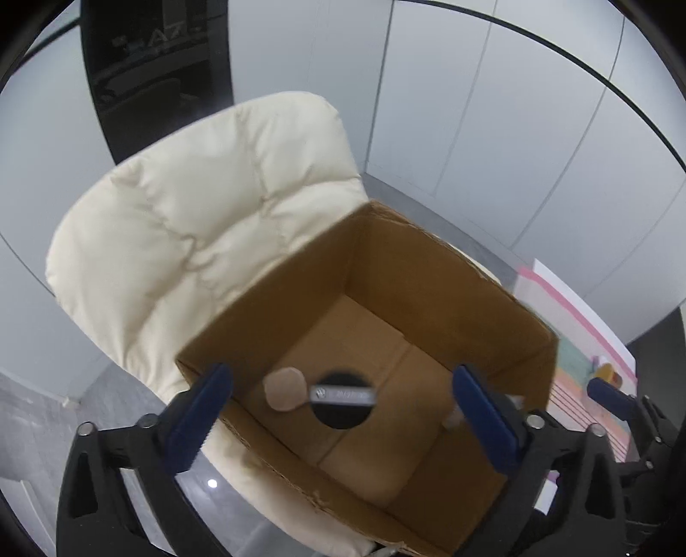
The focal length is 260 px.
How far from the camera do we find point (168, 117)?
465 mm

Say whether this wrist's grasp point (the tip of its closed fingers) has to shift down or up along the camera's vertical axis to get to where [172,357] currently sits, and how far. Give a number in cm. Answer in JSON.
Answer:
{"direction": "down", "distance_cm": 4.8}

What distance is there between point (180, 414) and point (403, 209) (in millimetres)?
1319

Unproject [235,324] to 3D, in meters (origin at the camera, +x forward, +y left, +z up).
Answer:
(0.225, 0.096, -0.031)

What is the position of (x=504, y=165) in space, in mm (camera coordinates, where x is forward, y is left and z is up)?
(841, -670, 513)

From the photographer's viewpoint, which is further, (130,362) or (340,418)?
(340,418)

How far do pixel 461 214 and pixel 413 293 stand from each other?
100.9 cm

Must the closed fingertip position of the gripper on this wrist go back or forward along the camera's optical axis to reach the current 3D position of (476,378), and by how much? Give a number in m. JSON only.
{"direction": "back", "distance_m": 0.040}

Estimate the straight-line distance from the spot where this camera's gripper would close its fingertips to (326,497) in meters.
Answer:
0.12

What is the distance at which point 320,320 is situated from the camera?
0.44 m

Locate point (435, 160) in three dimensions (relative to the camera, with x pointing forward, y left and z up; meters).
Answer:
(1.065, -0.437, 0.603)

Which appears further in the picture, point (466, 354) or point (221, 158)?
point (466, 354)

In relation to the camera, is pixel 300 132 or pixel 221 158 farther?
pixel 300 132

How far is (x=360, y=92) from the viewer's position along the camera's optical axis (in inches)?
35.96

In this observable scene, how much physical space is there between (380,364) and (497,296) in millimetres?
216

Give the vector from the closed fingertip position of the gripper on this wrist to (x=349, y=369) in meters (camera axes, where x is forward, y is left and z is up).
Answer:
(0.270, -0.013, -0.089)

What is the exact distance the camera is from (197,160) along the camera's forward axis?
27.6cm

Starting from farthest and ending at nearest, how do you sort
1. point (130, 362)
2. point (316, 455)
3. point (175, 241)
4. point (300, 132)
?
point (300, 132) → point (316, 455) → point (175, 241) → point (130, 362)

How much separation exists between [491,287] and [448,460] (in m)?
0.23

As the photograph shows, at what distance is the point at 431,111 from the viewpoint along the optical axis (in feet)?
2.96

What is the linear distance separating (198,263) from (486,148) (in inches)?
43.23

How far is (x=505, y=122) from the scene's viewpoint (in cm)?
71.5

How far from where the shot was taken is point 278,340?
34.2 cm

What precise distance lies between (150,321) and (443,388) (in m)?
0.45

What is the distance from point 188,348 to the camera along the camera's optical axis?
0.18 m

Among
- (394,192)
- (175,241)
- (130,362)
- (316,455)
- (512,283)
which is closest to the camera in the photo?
(130,362)

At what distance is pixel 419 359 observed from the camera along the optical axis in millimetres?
424
